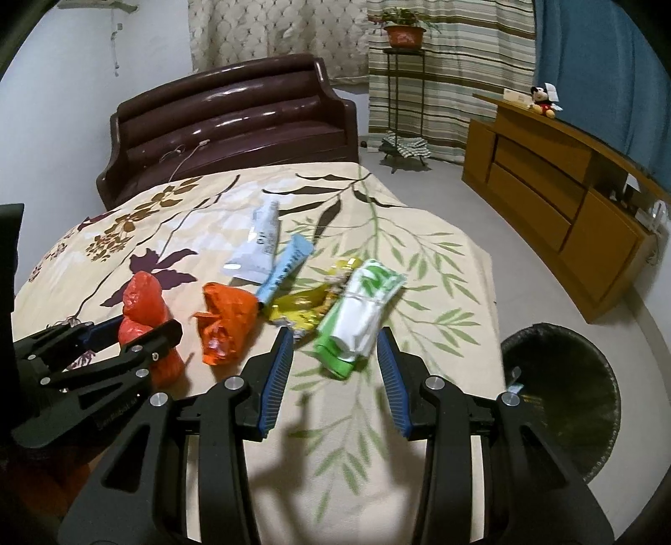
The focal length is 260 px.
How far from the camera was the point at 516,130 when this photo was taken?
3.122 feet

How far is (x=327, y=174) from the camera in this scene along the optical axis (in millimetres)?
407

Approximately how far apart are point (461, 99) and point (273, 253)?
211.3 cm

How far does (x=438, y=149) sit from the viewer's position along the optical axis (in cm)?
187.4

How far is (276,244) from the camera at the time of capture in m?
0.253

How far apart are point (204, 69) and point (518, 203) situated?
2.648 meters

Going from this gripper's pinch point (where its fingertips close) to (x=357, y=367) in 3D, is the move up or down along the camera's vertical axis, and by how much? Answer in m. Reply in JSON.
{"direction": "down", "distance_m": 0.025}

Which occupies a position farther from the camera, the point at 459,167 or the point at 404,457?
the point at 459,167

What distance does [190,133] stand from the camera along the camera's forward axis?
61.53 inches

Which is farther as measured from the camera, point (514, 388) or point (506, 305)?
point (506, 305)

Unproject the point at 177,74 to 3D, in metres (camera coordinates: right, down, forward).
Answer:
(-1.452, -1.798, 1.514)

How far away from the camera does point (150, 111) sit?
138.9 cm

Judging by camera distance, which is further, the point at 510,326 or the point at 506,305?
the point at 506,305

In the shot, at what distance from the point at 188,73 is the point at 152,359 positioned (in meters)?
2.649

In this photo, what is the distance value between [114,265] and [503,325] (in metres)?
1.107

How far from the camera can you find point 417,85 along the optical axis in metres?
1.531

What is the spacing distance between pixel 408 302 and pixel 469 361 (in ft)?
0.211

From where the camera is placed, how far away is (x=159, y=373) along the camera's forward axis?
125 mm

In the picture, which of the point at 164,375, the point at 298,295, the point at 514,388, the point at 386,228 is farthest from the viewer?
the point at 514,388

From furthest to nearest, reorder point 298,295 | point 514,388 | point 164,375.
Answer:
point 514,388 > point 298,295 > point 164,375

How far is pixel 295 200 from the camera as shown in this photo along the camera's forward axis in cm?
34.4

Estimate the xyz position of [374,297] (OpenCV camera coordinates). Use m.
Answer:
(0.025, 0.017, 0.169)

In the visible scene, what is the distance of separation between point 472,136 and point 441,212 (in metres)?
0.633

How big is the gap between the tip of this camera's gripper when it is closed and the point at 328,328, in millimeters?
26

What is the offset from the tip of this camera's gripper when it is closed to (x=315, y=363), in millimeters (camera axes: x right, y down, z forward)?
(-14, 24, 32)

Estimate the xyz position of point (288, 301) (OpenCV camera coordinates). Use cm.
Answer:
(-3.3, 2.1, 17.9)

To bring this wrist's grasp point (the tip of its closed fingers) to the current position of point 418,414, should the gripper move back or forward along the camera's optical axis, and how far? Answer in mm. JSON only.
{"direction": "back", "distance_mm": 64}
